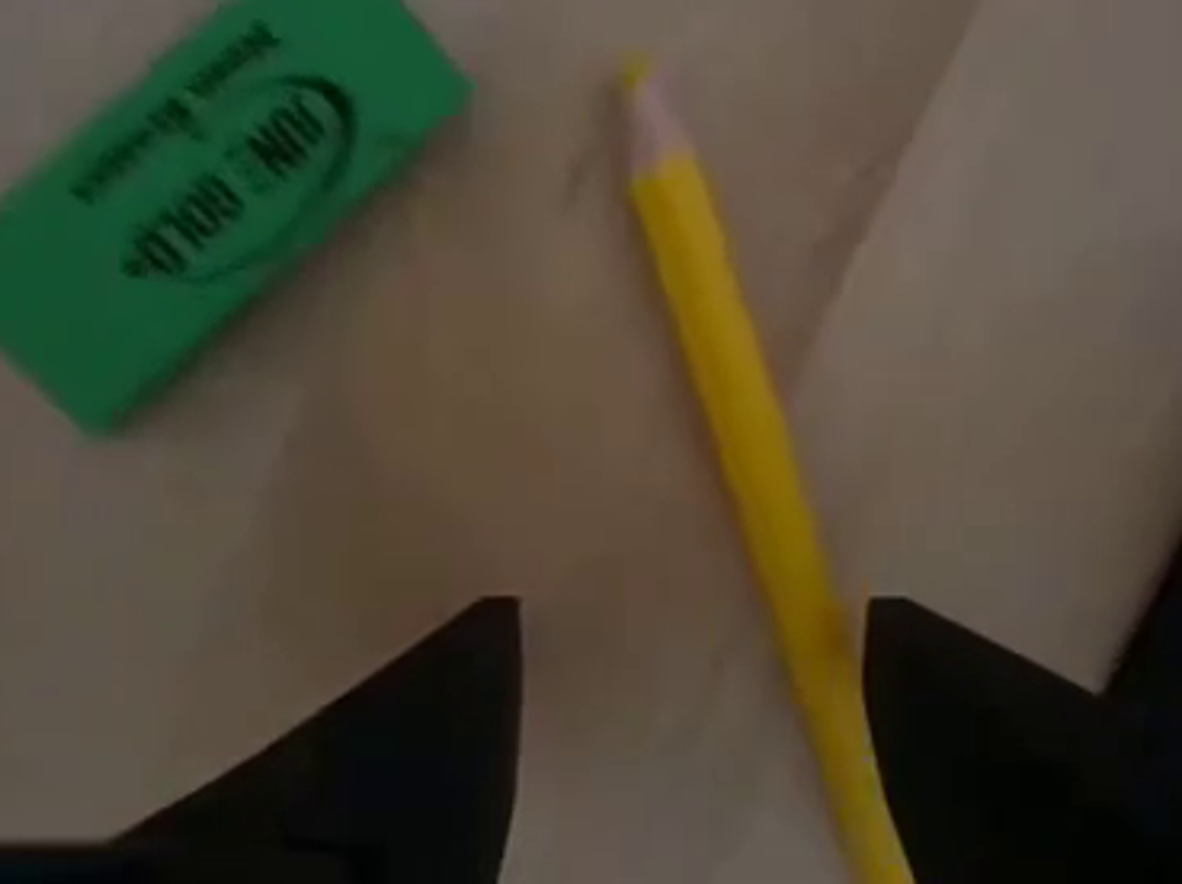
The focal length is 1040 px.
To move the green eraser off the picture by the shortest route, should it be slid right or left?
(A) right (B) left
(B) left

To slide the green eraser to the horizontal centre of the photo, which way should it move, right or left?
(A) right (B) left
(A) right

